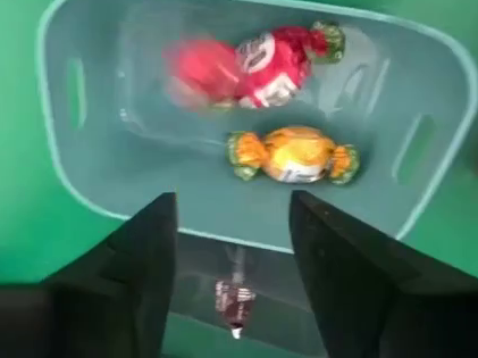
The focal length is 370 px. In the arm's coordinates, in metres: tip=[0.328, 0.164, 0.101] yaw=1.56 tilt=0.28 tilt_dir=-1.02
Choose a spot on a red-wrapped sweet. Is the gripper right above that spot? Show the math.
Red-wrapped sweet: at (257, 60)
Spot straight below the gripper: (258, 112)
Gap right in the picture ≈ -0.003 m
Gap up in the picture ≈ 0.025 m
Picture right, in the arm's axes = (cos(yaw), sin(yaw)) = (cos(1.56), sin(1.56)) = (0.011, 1.000)
Picture up, in the arm's axes = (-sin(yaw), cos(yaw)) = (-1.000, 0.011)
Move = gap right · picture right + gap up · picture up = -0.003 · (0.011, 1.000) + 0.025 · (-1.000, 0.011) = (-0.025, -0.003) m
Goal = tip + move = (0.328, 0.164) + (-0.025, -0.003) = (0.303, 0.161) m
Distance to move = √((-0.025)² + (-0.003)²) = 0.025 m
Lined up (within 0.02 m)? 0.025 ≥ 0.02, so no
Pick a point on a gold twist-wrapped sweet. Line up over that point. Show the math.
Gold twist-wrapped sweet: at (293, 153)
Spot straight below the gripper: (258, 112)
Gap right in the picture ≈ 0.018 m
Gap up in the picture ≈ -0.019 m
Picture right, in the arm's axes = (cos(yaw), sin(yaw)) = (cos(1.56), sin(1.56)) = (0.011, 1.000)
Picture up, in the arm's axes = (-sin(yaw), cos(yaw)) = (-1.000, 0.011)
Move = gap right · picture right + gap up · picture up = 0.018 · (0.011, 1.000) + (-0.019) · (-1.000, 0.011) = (0.019, 0.018) m
Goal = tip + move = (0.328, 0.164) + (0.019, 0.018) = (0.347, 0.182) m
Distance to move = √(0.019² + 0.018²) = 0.026 m
Lined up to begin with (within 0.02 m)? 0.026 ≥ 0.02, so no
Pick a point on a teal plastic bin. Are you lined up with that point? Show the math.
Teal plastic bin: at (107, 28)
Spot straight below the gripper: (258, 112)
Gap right in the picture ≈ -0.073 m
Gap up in the picture ≈ 0.036 m
Picture right, in the arm's axes = (cos(yaw), sin(yaw)) = (cos(1.56), sin(1.56)) = (0.011, 1.000)
Picture up, in the arm's axes = (-sin(yaw), cos(yaw)) = (-1.000, 0.011)
Move = gap right · picture right + gap up · picture up = -0.073 · (0.011, 1.000) + 0.036 · (-1.000, 0.011) = (-0.037, -0.073) m
Goal = tip + move = (0.328, 0.164) + (-0.037, -0.073) = (0.291, 0.091) m
Distance to move = √((-0.037)² + (-0.073)²) = 0.082 m
Lined up (within 0.02 m)? 0.082 ≥ 0.02, so no
